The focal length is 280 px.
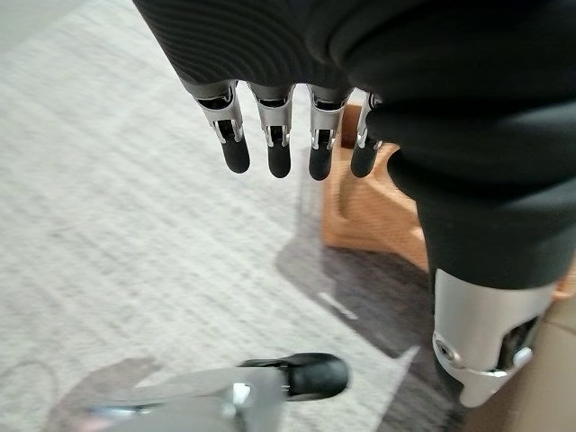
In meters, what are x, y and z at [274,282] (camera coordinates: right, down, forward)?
(-0.041, 0.096, 0.530)

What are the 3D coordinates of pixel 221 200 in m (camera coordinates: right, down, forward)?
(-0.156, -0.068, 0.586)

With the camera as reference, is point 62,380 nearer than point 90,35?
Yes

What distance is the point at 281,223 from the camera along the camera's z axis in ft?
1.893

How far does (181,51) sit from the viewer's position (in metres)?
0.080

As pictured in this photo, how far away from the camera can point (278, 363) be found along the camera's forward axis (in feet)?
1.489

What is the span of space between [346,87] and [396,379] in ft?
1.692

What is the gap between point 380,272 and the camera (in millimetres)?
552

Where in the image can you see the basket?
(369,211)

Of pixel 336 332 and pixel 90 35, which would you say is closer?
pixel 336 332

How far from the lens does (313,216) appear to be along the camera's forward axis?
1.933 feet

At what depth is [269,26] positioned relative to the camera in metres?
0.066

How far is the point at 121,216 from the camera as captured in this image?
1.820 feet

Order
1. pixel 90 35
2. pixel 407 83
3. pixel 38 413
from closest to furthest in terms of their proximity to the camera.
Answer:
pixel 407 83
pixel 38 413
pixel 90 35

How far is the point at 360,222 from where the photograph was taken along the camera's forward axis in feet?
1.460

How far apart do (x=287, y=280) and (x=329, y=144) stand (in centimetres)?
40.2

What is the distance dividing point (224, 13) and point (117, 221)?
0.592 m

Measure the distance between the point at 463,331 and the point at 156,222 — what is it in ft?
1.914
